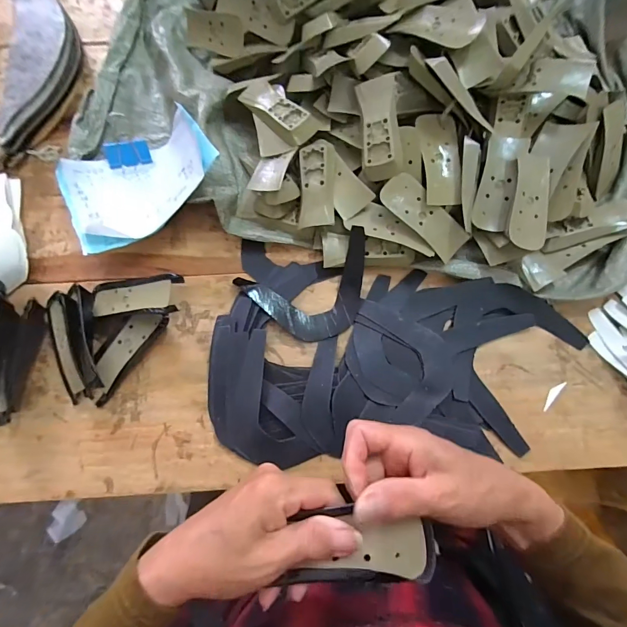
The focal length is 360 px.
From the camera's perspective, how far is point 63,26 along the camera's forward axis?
0.50 metres

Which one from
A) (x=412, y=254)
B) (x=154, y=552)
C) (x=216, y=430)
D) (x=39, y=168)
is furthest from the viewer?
(x=39, y=168)

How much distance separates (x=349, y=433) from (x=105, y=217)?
373 mm

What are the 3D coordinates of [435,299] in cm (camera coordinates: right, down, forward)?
(14.1, -1.7, 41.8)

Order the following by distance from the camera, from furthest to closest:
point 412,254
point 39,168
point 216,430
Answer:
point 39,168, point 412,254, point 216,430

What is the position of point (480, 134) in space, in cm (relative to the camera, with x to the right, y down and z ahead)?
(19.3, -20.7, 41.7)

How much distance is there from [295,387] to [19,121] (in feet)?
1.55

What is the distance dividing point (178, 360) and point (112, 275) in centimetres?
13.9

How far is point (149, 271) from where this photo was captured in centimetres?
43.2

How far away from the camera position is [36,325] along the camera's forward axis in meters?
0.40

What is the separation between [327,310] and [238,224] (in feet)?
0.50

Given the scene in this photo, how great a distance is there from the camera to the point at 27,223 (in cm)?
44.6

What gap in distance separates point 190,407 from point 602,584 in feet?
1.20

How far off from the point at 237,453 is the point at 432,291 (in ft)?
0.92

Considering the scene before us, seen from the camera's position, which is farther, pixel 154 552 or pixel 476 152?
pixel 476 152

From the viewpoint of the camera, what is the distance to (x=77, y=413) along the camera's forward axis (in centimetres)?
38.4

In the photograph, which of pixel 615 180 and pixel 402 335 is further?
pixel 615 180

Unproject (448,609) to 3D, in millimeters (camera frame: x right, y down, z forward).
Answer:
(110, 241, 293)

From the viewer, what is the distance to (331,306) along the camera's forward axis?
41.9 cm

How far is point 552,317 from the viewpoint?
40.5 cm

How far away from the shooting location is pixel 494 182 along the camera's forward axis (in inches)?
15.72

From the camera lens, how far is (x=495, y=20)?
0.40m

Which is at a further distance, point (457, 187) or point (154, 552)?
point (457, 187)
